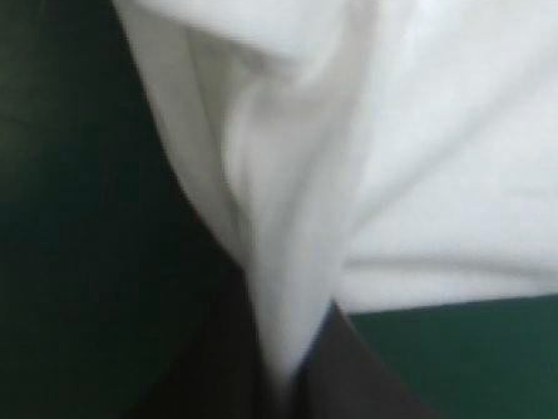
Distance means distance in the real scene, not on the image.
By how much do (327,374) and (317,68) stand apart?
4.9 centimetres

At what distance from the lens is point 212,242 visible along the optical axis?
0.12 meters

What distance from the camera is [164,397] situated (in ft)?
0.26

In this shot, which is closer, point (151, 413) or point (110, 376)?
point (151, 413)

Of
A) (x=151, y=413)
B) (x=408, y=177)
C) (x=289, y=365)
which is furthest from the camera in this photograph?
(x=408, y=177)

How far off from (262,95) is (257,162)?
11mm

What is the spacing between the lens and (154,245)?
0.12 meters

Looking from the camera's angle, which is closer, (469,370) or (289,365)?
(289,365)

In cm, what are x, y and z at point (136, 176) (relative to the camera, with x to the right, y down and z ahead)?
(-2.6, -0.6, 11.3)

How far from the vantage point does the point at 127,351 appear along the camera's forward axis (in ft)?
0.41

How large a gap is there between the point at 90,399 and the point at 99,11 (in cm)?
7.6

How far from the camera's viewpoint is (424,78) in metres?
0.12

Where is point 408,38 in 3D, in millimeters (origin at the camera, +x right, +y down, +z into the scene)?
(23, -31, 110)

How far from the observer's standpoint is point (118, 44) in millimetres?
103

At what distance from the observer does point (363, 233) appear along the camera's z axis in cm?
12.2

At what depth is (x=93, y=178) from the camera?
0.11m

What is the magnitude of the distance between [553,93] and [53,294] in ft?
0.34

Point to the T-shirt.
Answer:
(292, 195)
